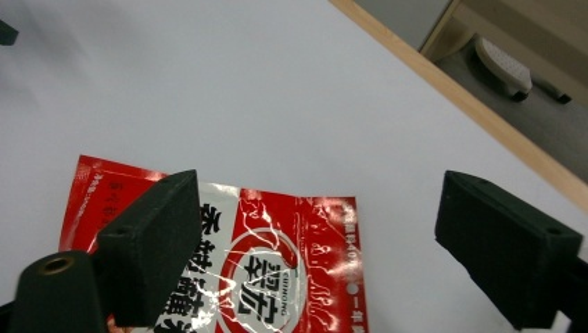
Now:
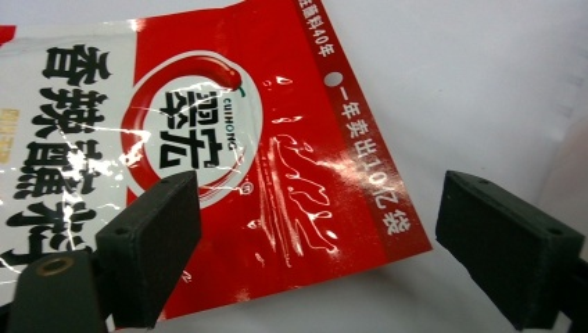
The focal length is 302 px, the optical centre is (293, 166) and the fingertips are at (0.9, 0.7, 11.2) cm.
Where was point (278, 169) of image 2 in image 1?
out of view
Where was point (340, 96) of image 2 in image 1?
[353, 303]
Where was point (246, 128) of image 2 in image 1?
[294, 301]
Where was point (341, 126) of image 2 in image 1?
[349, 326]
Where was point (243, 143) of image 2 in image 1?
[290, 313]
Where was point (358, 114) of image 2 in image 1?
[360, 321]
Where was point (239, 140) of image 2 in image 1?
[288, 310]
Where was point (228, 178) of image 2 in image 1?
out of view
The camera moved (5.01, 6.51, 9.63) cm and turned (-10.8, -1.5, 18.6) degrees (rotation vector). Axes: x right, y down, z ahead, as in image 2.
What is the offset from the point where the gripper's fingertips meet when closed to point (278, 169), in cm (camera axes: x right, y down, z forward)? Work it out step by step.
Match in image 1: out of view, so can't triangulate
Depth by eye ≈ 11.7 cm
Right of the camera = (x - centre x) × depth / focal length = (278 - 293) × 11.7 / 302 = -0.6 cm
Down from the camera = (y - centre y) × depth / focal length = (169 - 166) × 11.7 / 302 = 0.1 cm
Offset = (right, down, depth) - fingertips = (-0.6, 0.1, 11.7) - (0.9, 0.7, 11.2) = (-1.5, -0.6, 0.5) cm
Between the fingers? maybe
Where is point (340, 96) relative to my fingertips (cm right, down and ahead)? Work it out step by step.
Match in image 1: (353, 303)
Lens distortion: small
Corrected for the turn = (353, 303) rotated by (10.8, 1.5, -18.6) degrees = (387, 215)
Shift in y = 215 - 96 = 119 px
Pixels from centre = 215 - 166 = 49 px
Depth = (focal length × move down - pixels from centre × move ahead) / shift = (302 × 6.51 - 49 × 9.63) / 119 = (1966.02 - 471.87) / 119 = 1494.15 / 119 = 12.6 cm
Right of the camera = (x - centre x) × depth / focal length = (340 - 293) × 12.6 / 302 = 2.0 cm
Down from the camera = (y - centre y) × depth / focal length = (96 - 166) × 12.6 / 302 = -2.9 cm
Offset = (right, down, depth) - fingertips = (2.0, -2.9, 12.6) - (0.9, 0.7, 11.2) = (1.1, -3.6, 1.4) cm
Between the fingers? no
